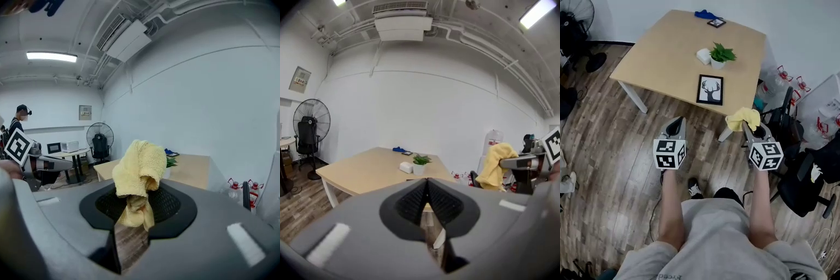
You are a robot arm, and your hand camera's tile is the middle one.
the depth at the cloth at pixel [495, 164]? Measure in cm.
17.0 cm

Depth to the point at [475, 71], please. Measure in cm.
115.9 cm

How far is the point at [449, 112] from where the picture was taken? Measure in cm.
125.3 cm

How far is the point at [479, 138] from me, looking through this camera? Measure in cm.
126.8 cm

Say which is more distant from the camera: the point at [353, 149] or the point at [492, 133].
The point at [353, 149]

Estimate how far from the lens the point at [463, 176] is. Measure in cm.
117.3 cm

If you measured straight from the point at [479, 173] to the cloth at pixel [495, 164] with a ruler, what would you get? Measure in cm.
145.8 cm

